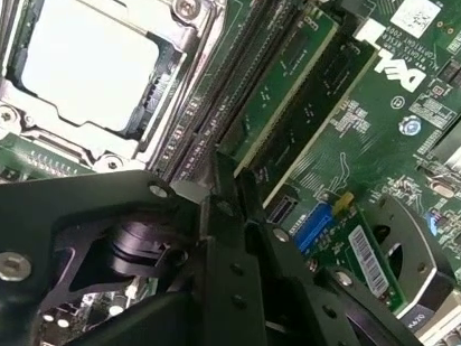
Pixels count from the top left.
Input: Does the processor have a width larger than 6 centimeters?
(A) No
(B) Yes
Output: A
Input: How far is the green memory stick from me, looking through this camera?
(A) 15.3 centimeters
(B) 10.8 centimeters
Output: A
